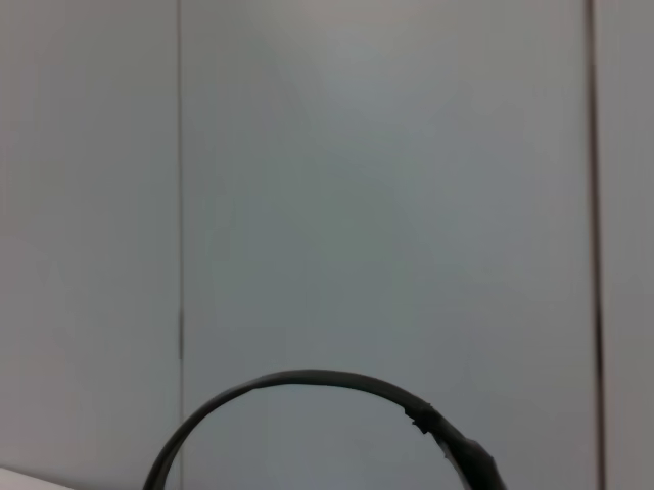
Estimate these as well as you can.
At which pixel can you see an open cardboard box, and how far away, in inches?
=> No open cardboard box in this image
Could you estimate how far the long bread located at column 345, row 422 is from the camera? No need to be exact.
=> Not visible
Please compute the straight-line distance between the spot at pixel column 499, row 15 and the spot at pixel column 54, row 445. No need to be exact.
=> 25 inches
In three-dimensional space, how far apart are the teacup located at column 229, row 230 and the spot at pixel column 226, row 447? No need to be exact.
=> No teacup visible
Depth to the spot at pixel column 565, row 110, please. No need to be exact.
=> 16 inches
